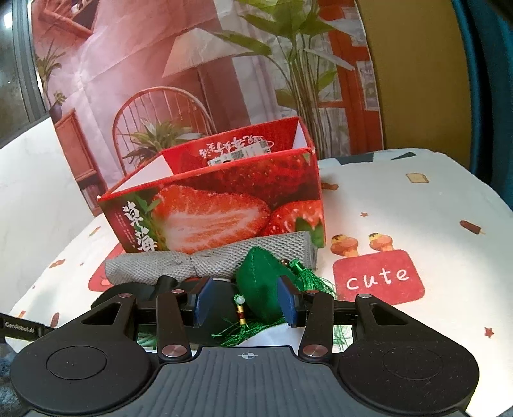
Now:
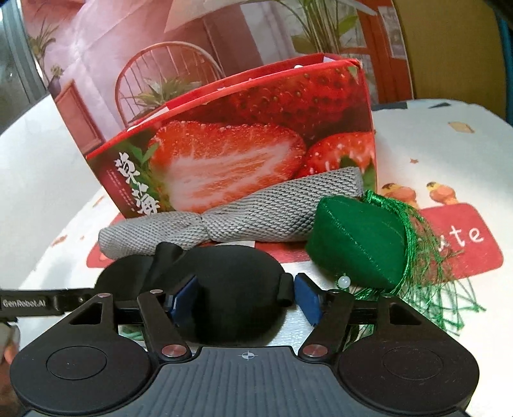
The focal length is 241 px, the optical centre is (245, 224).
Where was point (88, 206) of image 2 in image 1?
[84, 234]
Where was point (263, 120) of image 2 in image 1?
[240, 191]
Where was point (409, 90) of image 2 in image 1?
[379, 140]
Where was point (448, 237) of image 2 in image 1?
[377, 277]
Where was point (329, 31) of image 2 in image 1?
[309, 86]
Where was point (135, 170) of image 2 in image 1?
[140, 216]
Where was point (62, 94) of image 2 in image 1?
[62, 121]
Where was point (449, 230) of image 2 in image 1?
[379, 272]
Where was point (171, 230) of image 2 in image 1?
[166, 266]
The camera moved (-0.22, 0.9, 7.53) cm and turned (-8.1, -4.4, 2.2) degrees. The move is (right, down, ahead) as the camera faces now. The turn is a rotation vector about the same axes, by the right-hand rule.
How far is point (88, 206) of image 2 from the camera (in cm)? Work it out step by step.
In image 1: (84, 234)
Lens distortion: too large to triangulate
Estimated depth ≈ 52.1 cm
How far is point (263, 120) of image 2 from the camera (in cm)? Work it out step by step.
In image 1: (240, 191)
Lens distortion: too large to triangulate
Estimated depth ≈ 17.4 cm
